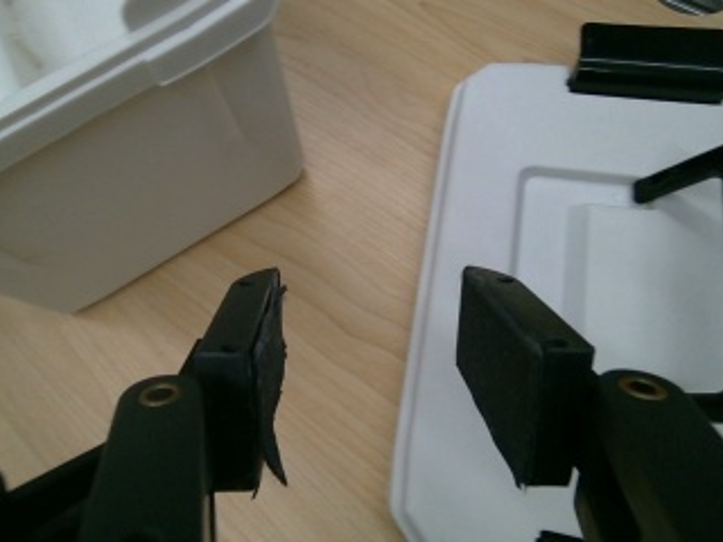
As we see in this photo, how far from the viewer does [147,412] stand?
0.205ft

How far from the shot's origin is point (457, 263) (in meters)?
0.227

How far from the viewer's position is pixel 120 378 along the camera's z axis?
0.789 feet

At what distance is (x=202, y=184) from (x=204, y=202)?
0.62 inches

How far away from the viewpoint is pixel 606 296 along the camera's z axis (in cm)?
21.6

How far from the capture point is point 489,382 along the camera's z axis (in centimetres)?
9.0

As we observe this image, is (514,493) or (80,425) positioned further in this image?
(80,425)

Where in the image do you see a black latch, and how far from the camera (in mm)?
(651, 62), 233 mm

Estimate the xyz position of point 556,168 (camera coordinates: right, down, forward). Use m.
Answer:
(0.091, -0.048, 0.235)

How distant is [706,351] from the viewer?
205 mm

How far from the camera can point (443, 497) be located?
214 mm

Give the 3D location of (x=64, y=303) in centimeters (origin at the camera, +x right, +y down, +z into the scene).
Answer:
(-14.7, 1.6, 23.3)

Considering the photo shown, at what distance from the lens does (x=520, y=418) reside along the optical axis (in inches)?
3.05

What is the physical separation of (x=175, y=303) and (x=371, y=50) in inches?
7.39

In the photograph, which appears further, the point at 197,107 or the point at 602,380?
the point at 197,107

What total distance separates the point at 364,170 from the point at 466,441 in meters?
0.147

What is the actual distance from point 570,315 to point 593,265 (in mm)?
24

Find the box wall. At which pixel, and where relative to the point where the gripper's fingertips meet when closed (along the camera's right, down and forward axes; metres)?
(114, 213), offset (-0.105, -0.030, 0.085)

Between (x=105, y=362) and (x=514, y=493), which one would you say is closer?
(x=514, y=493)
